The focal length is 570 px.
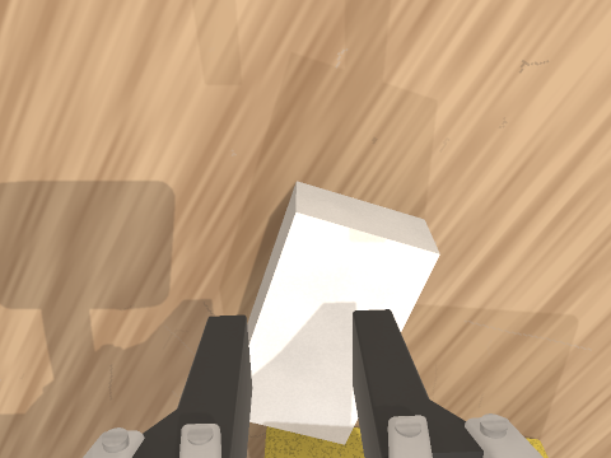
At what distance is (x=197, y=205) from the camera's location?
0.17 metres

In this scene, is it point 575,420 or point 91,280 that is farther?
point 575,420

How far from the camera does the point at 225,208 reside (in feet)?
0.56

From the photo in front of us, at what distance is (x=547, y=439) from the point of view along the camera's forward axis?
0.22 m

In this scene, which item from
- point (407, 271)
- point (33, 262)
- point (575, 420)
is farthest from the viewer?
point (575, 420)

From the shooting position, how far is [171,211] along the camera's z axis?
173 mm

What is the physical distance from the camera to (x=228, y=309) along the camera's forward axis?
0.621 feet

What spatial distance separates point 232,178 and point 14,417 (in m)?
0.13

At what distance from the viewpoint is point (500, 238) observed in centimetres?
17.8

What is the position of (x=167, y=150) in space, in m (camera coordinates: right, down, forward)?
(-0.040, -0.023, 0.164)

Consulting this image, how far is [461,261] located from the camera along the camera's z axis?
181mm

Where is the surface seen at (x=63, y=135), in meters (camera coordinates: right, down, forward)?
(-0.070, -0.027, 0.161)

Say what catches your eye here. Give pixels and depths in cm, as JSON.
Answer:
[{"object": "block", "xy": [318, 302], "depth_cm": 16.2}]

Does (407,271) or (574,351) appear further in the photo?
(574,351)

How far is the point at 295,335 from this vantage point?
167 millimetres

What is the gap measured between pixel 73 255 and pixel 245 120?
0.07 meters

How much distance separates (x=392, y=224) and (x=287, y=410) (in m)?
0.07

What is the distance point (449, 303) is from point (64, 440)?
0.15 meters
